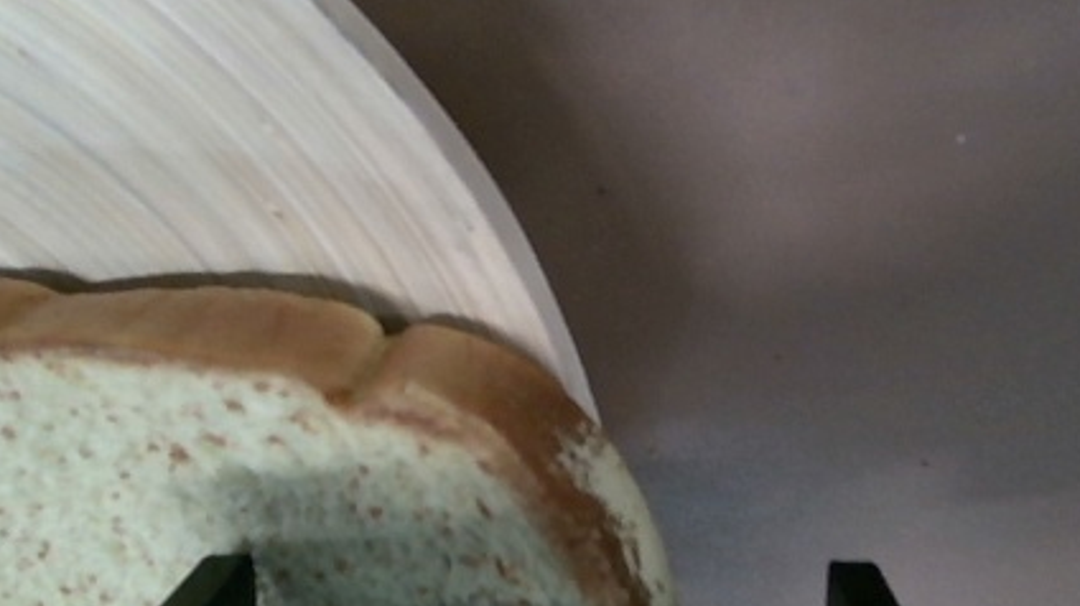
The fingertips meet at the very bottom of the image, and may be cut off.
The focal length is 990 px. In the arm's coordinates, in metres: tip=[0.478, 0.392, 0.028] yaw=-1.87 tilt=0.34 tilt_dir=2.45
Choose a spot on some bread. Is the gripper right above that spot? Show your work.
Bread: pixel (304, 551)
Going straight down, the gripper lands at: (550, 584)
Error right in the image: about -0.032 m
Error up in the image: about 0.019 m
Image right, in the arm's axes = (cos(yaw), sin(yaw)) = (cos(-1.87), sin(-1.87)) = (-0.295, -0.956)
Image up, in the arm's axes = (-sin(yaw), cos(yaw)) = (0.956, -0.295)
Move = error right * image right + error up * image up = -0.032 * (-0.295, -0.956) + 0.019 * (0.956, -0.295) = (0.028, 0.025) m
New position = tip + move = (0.478, 0.392) + (0.028, 0.025) = (0.506, 0.417) m
Length of the move = sqrt(0.028^2 + 0.025^2) = 0.038 m
Lined up (within 0.02 m)? 0.038 >= 0.02, so no
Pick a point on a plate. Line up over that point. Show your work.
Plate: pixel (47, 174)
Going straight down, the gripper lands at: (550, 584)
Error right in the image: about -0.081 m
Error up in the image: about 0.066 m
Image right, in the arm's axes = (cos(yaw), sin(yaw)) = (cos(-1.87), sin(-1.87)) = (-0.295, -0.956)
Image up, in the arm's axes = (-sin(yaw), cos(yaw)) = (0.956, -0.295)
Move = error right * image right + error up * image up = -0.081 * (-0.295, -0.956) + 0.066 * (0.956, -0.295) = (0.087, 0.058) m
New position = tip + move = (0.478, 0.392) + (0.087, 0.058) = (0.565, 0.450) m
Length of the move = sqrt(0.087^2 + 0.058^2) = 0.105 m
Lined up before the move (within 0.02 m)? 0.105 >= 0.02, so no
